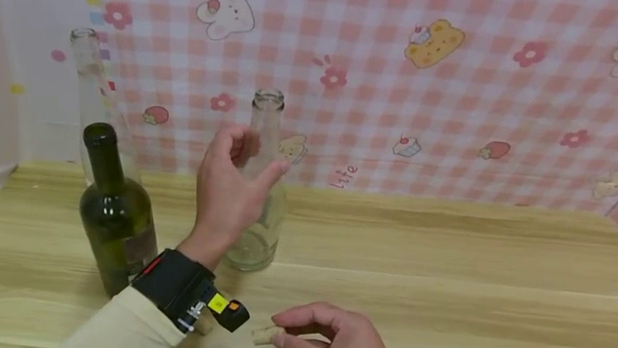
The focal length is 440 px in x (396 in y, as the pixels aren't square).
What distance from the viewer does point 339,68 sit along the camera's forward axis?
603 millimetres

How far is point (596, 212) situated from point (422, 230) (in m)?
0.307

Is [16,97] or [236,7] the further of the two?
[16,97]

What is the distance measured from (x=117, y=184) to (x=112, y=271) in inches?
5.26

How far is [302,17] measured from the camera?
55.0cm

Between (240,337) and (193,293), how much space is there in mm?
170

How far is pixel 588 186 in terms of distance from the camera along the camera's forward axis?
2.554 ft

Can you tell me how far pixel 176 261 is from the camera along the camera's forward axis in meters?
0.402

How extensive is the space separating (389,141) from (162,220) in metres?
0.379

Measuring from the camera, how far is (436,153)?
28.48 inches

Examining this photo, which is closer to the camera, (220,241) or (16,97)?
(220,241)

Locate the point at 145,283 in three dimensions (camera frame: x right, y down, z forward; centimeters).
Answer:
(-15.1, 11.3, 39.1)

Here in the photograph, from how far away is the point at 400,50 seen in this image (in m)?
0.590

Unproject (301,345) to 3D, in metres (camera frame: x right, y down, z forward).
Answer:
(-0.007, 0.178, 0.413)

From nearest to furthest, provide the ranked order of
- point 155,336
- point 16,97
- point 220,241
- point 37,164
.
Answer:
point 155,336 < point 220,241 < point 16,97 < point 37,164

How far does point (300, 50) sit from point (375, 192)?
307 mm

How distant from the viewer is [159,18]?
21.24 inches

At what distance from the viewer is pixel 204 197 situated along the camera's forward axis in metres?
0.440

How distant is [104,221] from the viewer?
434mm

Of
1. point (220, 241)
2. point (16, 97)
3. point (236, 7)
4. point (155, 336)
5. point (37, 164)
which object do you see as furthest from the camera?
point (37, 164)

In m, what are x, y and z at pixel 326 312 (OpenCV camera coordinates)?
(0.017, 0.148, 0.433)

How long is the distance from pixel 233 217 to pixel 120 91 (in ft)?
1.067
